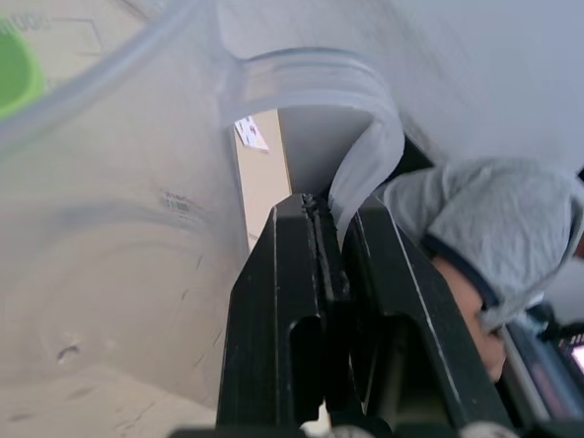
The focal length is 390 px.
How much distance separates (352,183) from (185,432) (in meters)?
0.048

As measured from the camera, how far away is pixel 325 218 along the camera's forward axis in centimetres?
7.3

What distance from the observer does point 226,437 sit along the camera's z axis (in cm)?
4.9

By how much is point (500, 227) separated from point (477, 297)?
0.119 m

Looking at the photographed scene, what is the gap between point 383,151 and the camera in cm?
7.0

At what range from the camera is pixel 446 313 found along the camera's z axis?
61 millimetres

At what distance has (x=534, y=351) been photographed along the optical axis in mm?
799

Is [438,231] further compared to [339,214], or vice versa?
[438,231]

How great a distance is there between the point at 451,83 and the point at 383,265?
843 millimetres

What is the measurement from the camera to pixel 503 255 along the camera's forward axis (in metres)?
0.612

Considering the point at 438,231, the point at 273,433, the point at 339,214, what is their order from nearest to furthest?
the point at 273,433
the point at 339,214
the point at 438,231

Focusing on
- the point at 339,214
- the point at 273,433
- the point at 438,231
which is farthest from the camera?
the point at 438,231

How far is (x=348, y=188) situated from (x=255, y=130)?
0.435m

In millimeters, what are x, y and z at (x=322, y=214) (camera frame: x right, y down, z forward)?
(6, -1, 73)

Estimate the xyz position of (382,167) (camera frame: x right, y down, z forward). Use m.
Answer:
(0.016, -0.009, 0.071)

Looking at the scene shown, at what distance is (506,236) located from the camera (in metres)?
0.618

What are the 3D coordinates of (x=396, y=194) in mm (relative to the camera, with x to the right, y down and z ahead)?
(206, -48, 769)

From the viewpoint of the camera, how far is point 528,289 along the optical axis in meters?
0.622

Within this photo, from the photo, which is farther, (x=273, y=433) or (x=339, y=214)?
(x=339, y=214)

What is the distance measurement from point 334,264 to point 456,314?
2.1 cm

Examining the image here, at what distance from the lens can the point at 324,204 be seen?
7.6cm

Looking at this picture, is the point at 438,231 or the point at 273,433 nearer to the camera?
the point at 273,433

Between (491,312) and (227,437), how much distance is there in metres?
0.685
